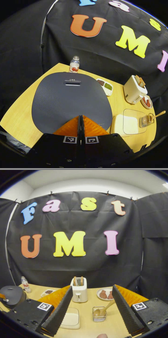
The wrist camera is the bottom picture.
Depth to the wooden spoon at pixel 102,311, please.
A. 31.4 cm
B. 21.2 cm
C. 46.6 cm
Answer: A
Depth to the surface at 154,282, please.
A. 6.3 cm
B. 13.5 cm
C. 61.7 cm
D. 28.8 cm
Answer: C
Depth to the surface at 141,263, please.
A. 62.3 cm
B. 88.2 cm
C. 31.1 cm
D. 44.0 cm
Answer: B
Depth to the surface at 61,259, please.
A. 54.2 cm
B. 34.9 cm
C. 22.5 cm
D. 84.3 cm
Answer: D
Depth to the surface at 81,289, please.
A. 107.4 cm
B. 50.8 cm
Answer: B
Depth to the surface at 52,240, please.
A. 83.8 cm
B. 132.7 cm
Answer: A
